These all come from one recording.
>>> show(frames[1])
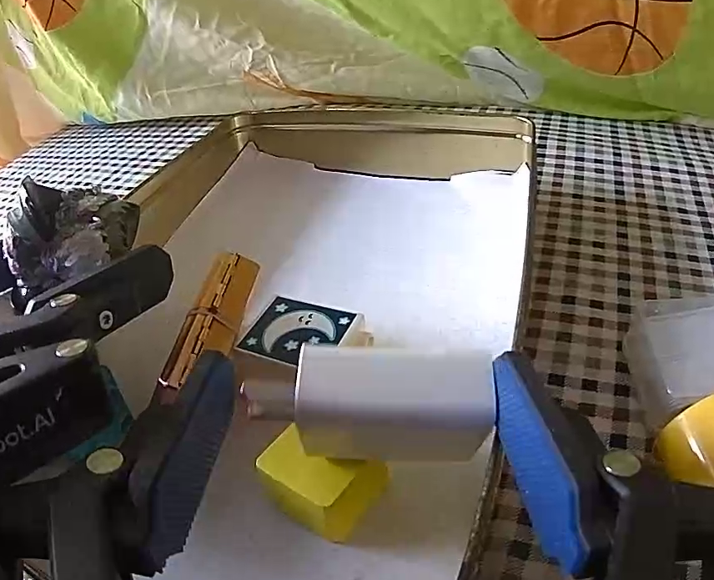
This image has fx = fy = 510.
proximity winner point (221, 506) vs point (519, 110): point (221, 506)
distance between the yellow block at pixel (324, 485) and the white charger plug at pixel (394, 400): 0.046 m
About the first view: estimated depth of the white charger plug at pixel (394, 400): 0.107 m
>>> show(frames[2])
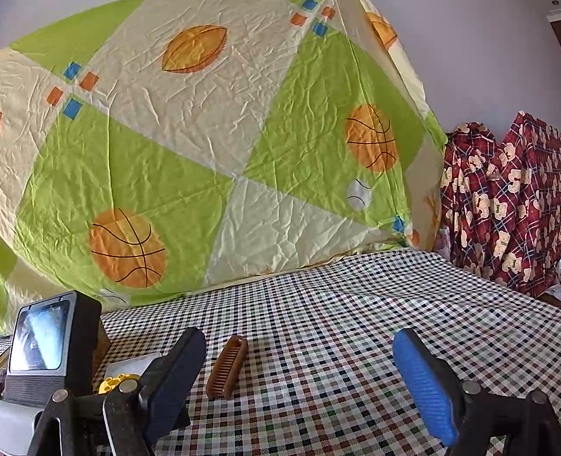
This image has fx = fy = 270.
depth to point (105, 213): 0.426 m
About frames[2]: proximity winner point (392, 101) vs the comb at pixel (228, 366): the comb at pixel (228, 366)
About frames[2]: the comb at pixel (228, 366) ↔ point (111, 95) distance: 0.522 m
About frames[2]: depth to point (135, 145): 0.432 m
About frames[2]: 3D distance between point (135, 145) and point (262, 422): 0.480 m
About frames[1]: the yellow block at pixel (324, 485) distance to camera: 0.136 m
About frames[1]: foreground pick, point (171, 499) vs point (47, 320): point (171, 499)
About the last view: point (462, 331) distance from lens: 0.244 m
